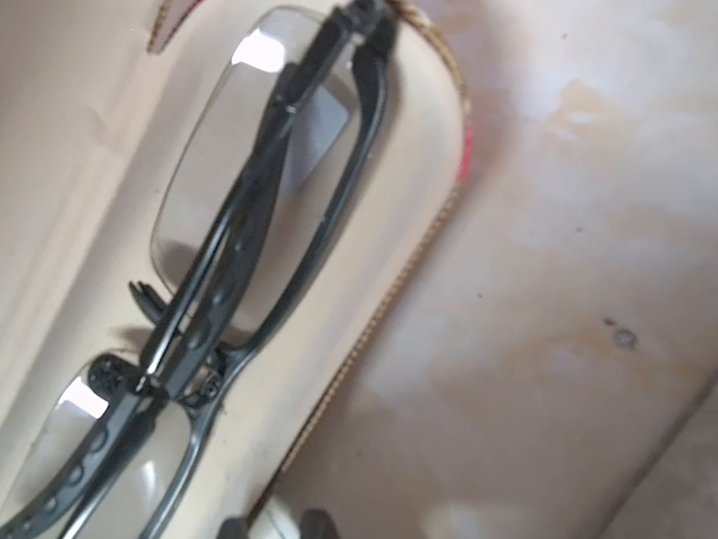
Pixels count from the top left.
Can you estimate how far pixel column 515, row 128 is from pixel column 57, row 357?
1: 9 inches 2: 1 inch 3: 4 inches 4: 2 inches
3: 4 inches
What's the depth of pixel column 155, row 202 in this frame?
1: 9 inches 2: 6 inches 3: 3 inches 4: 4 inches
4: 4 inches
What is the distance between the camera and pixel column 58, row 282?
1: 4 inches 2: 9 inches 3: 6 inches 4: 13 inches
1: 4 inches
